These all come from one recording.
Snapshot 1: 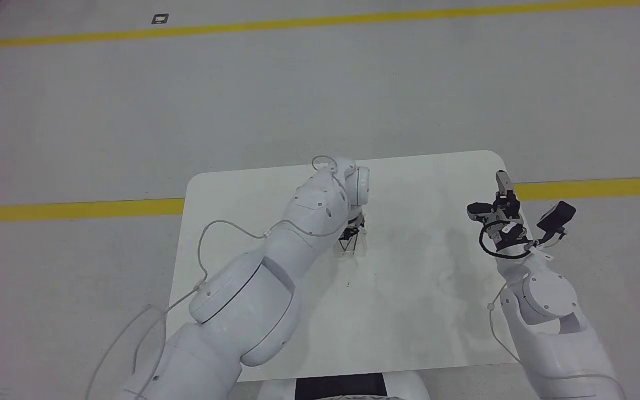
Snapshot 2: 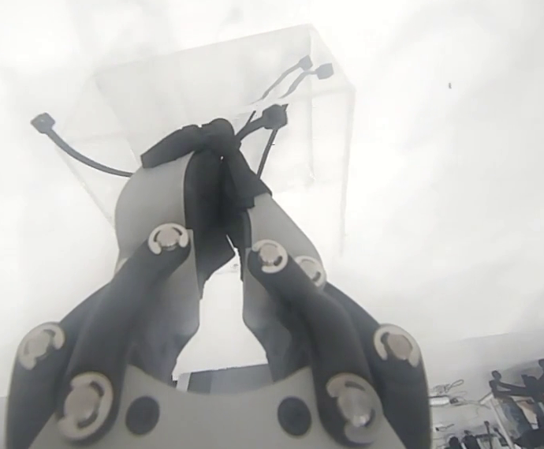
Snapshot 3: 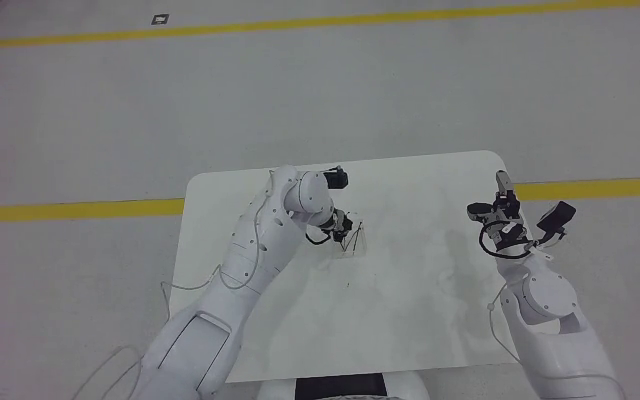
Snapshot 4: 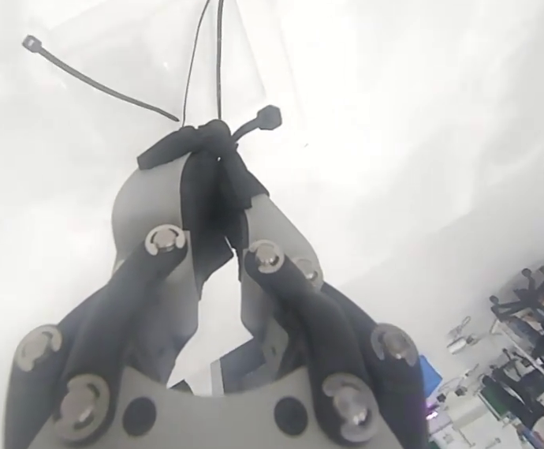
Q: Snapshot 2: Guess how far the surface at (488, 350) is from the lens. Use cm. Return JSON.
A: {"estimate_cm": 280.6}
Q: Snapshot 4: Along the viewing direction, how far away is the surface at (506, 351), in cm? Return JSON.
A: {"estimate_cm": 472.9}
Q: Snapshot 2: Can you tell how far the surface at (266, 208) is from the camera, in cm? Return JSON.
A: {"estimate_cm": 11.0}
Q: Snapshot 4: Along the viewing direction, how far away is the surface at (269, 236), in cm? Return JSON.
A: {"estimate_cm": 10.2}
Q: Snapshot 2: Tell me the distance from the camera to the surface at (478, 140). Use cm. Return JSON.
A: {"estimate_cm": 19.0}
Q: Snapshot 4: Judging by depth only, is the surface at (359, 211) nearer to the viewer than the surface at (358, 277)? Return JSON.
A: {"estimate": true}
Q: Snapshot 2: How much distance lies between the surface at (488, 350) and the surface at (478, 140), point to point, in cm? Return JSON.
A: {"estimate_cm": 304.6}
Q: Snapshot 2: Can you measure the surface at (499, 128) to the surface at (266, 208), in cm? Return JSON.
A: {"estimate_cm": 14.3}
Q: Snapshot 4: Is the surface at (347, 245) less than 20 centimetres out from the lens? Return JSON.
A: {"estimate": false}
